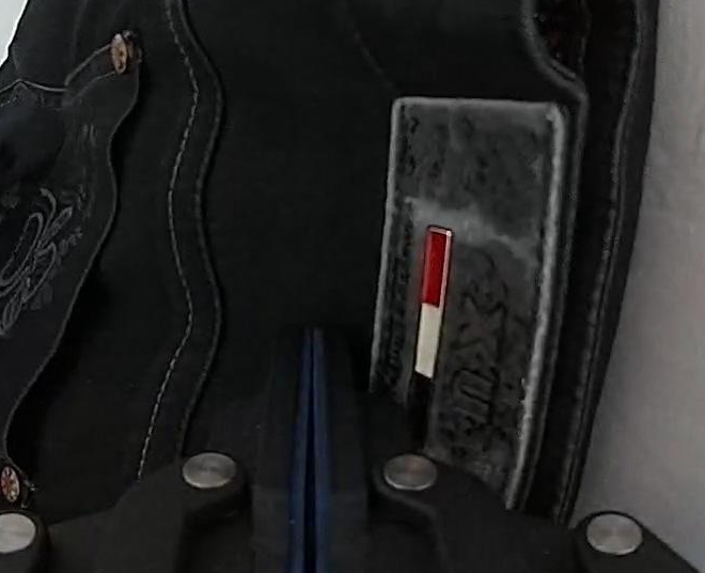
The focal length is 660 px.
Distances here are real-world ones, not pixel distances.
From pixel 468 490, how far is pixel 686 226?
5.2 cm

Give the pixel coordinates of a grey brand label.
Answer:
(469, 265)

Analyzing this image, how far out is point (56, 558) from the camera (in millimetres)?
70

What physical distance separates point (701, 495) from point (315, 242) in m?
0.087

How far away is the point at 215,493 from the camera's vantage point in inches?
3.09

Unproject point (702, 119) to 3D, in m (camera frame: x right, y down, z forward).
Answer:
(0.056, -0.024, 0.092)

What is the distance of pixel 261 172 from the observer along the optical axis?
0.468 ft

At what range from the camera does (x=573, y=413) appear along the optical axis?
0.313ft

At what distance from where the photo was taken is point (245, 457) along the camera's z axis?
8.8 centimetres

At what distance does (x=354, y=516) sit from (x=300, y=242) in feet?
0.229

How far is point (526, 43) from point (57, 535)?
0.089 meters

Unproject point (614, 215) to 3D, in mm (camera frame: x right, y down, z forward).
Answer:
(39, -10, 93)

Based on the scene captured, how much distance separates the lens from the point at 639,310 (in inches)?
3.83

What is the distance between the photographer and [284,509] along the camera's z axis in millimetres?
79

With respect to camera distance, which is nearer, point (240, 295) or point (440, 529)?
point (440, 529)

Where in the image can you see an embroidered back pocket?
(19, 253)

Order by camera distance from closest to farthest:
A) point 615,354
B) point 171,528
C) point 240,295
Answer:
point 171,528, point 615,354, point 240,295

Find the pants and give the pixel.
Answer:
[278,31]

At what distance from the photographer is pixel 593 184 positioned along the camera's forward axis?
0.306 feet

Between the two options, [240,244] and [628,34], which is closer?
[628,34]
